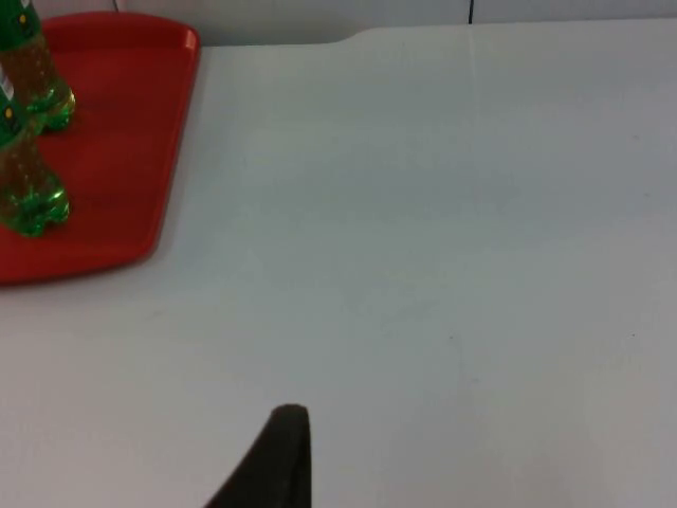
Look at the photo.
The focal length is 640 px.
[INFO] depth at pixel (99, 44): 731 mm.
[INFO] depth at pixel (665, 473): 390 mm.
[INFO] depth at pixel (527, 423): 417 mm.
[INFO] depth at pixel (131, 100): 669 mm.
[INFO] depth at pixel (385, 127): 620 mm.
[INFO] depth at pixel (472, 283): 492 mm.
